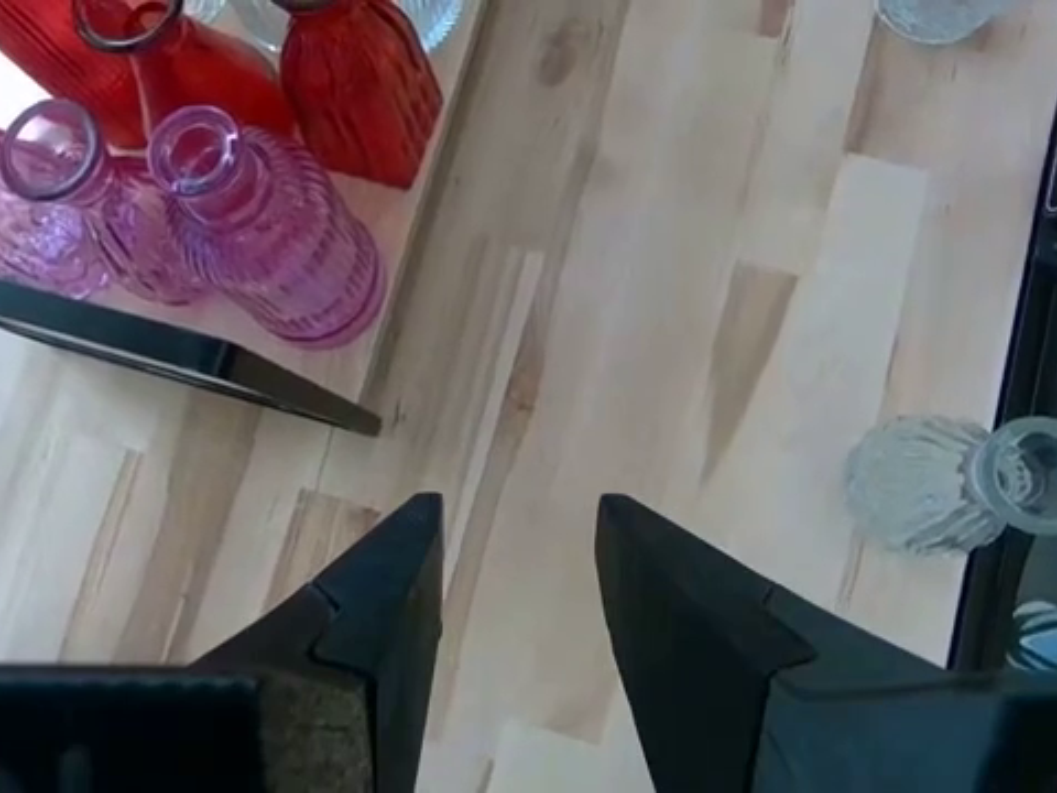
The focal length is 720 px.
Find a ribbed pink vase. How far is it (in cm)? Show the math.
Pixel: (276, 243)
Opposite edges: (203, 277), (324, 173)
Size in pixels = sqrt((324 - 203)^2 + (277 - 173)^2) = 160 px
Physical size: about 5.6 cm
Distance = focal length * physical size / size in pixels = 720 * 5.6 / 160 = 25.2 cm
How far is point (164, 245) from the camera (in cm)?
27.9
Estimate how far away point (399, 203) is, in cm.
34.1
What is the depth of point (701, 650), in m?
0.07
